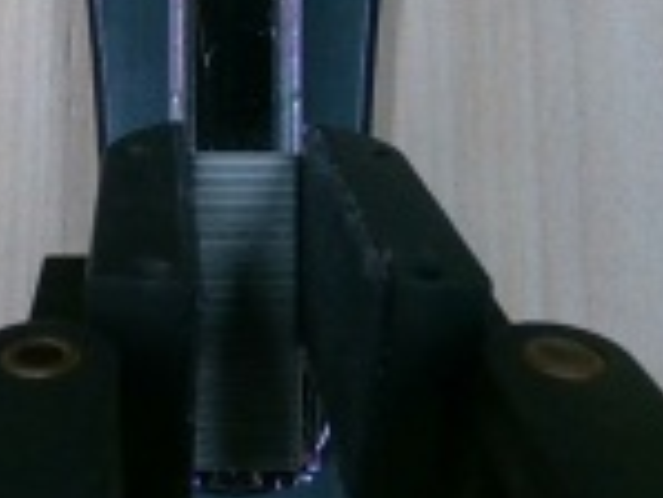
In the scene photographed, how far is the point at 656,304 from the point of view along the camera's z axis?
6.53 inches

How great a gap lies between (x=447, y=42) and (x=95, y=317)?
104mm

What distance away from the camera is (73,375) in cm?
6.9

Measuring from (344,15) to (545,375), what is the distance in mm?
82

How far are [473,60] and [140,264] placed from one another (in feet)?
0.33

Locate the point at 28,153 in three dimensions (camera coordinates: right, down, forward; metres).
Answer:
(-0.050, -0.016, 0.155)

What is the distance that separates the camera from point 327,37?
143 millimetres

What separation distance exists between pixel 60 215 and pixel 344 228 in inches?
3.24

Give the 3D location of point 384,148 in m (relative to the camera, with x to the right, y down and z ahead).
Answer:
(0.005, -0.010, 0.100)

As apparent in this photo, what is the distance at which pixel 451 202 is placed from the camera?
0.16 metres

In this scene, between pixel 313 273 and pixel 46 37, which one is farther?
pixel 46 37

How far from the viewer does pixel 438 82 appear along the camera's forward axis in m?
0.16

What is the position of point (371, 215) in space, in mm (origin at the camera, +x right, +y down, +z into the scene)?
(3, -3, 86)

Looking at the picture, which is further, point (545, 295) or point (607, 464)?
point (545, 295)

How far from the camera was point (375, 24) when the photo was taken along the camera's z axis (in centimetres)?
14.8

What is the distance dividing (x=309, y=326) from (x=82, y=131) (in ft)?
0.24

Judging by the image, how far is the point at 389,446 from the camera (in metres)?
0.08

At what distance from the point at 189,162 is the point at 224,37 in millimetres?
17

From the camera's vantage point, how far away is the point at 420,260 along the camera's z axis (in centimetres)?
8.0

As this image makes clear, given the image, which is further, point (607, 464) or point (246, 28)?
point (246, 28)

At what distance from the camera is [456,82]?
0.16m

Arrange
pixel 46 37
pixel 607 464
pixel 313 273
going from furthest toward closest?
pixel 46 37
pixel 313 273
pixel 607 464

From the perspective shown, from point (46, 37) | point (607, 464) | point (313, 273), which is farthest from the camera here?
point (46, 37)
